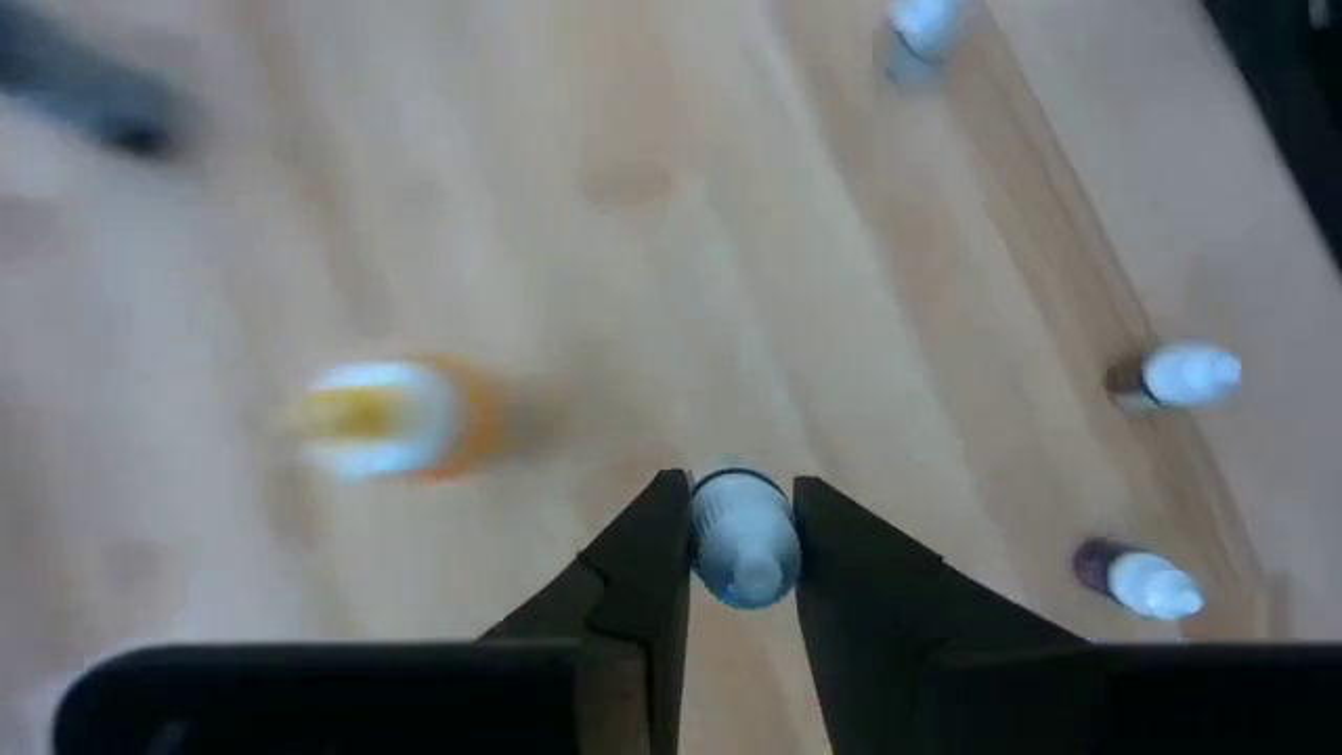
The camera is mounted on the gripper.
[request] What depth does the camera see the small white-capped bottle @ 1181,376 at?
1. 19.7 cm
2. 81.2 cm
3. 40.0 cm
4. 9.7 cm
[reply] 1. 19.7 cm
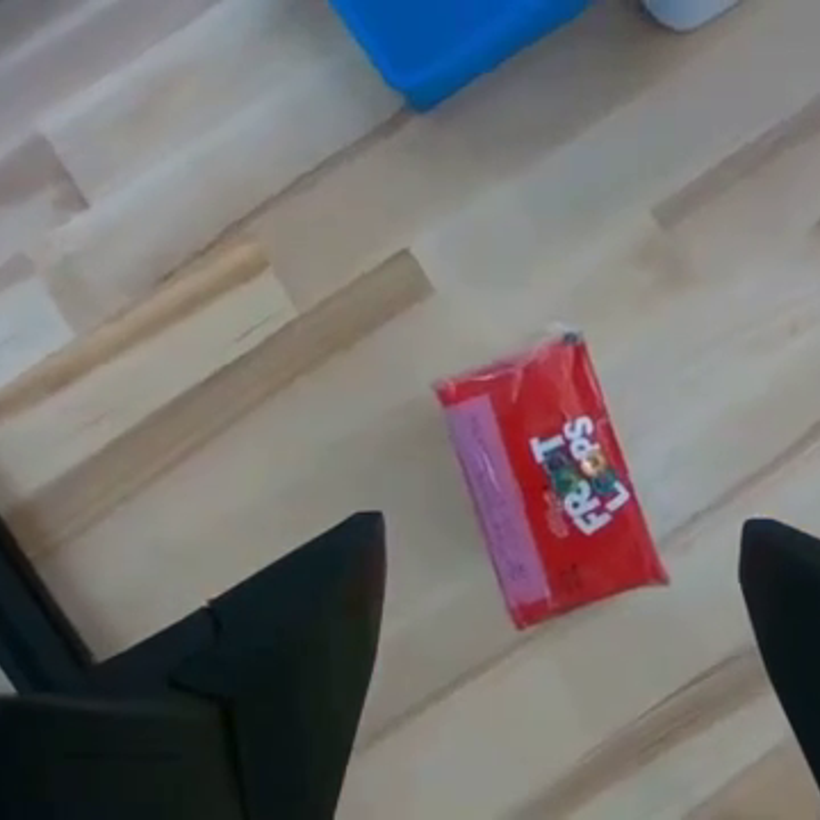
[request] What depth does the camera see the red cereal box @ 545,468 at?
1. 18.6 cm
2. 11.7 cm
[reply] 1. 18.6 cm
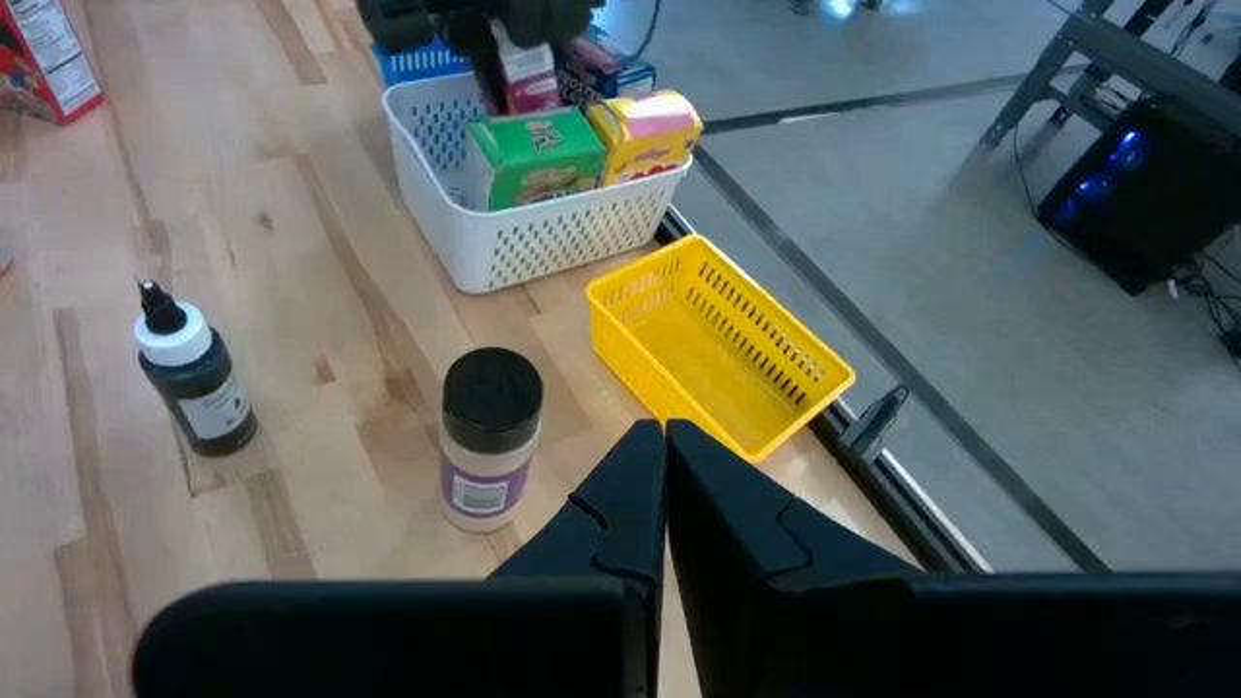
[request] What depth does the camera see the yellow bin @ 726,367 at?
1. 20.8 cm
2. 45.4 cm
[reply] 2. 45.4 cm
